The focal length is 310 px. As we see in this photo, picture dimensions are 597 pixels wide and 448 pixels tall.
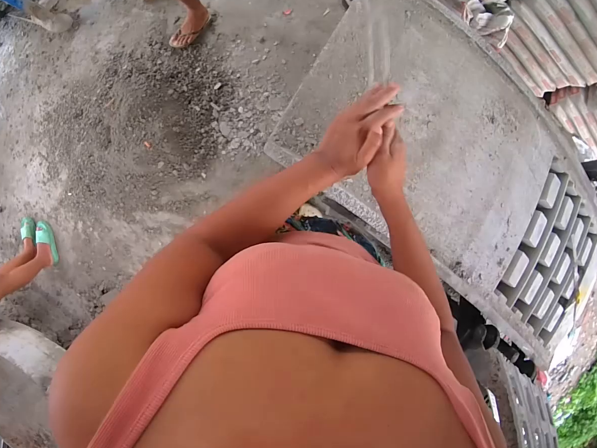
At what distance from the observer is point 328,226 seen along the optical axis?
0.48 metres

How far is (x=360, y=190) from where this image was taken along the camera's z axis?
0.56m

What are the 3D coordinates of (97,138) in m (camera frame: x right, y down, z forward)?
(-0.931, -0.416, 1.195)

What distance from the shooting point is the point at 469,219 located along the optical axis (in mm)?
585

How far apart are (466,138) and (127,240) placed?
1387mm

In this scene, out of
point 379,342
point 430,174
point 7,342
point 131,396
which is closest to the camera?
point 131,396

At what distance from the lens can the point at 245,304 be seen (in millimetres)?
243

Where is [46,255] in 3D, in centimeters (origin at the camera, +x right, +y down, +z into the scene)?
(-130.3, 17.2, 121.4)

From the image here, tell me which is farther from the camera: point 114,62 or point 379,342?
point 114,62

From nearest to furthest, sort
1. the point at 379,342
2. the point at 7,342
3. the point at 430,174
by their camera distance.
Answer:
the point at 379,342, the point at 430,174, the point at 7,342

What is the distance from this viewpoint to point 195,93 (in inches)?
48.46

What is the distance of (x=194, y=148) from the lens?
1.26 meters

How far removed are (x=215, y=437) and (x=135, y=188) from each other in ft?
4.31

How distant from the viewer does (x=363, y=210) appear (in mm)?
552

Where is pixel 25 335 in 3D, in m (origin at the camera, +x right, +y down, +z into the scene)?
(-1.012, 0.447, 0.777)

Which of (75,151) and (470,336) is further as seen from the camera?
(75,151)

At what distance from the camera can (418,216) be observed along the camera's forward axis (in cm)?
57.0

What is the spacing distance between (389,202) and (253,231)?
195mm

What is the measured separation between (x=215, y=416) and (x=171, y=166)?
49.29 inches

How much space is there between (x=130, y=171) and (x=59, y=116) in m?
0.58

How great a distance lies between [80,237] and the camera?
4.205 ft

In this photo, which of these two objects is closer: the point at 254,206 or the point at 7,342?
the point at 254,206

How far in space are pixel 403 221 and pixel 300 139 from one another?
0.23 m
